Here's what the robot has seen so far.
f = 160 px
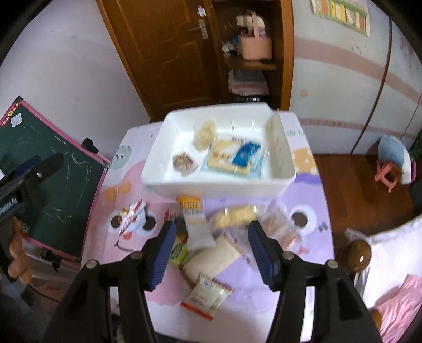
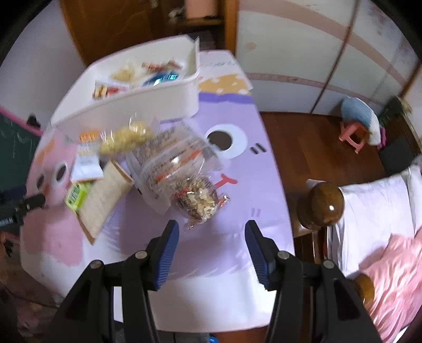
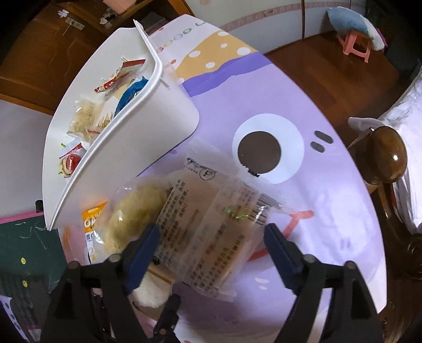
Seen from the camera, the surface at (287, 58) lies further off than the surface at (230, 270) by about 66 centimeters.
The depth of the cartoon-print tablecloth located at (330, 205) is 11 centimeters.
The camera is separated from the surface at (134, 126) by 10 centimeters.
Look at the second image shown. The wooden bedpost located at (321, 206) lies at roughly 30 centimeters from the camera.
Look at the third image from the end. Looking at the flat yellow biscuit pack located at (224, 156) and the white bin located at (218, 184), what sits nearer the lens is the white bin.
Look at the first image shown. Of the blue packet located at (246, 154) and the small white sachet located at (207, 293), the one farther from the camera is the blue packet.
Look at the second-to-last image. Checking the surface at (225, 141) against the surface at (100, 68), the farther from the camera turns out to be the surface at (100, 68).
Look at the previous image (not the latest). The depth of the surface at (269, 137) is 106 centimeters.
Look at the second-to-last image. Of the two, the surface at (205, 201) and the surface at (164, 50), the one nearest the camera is the surface at (205, 201).
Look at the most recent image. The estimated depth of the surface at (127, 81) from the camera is 19 centimeters.
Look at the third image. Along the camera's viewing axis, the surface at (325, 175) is 12 centimeters out.
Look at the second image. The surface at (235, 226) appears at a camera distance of 19 centimeters.
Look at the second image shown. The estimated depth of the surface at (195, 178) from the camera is 18 centimeters.
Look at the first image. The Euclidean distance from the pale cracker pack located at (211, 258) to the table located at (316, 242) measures 22 centimeters.
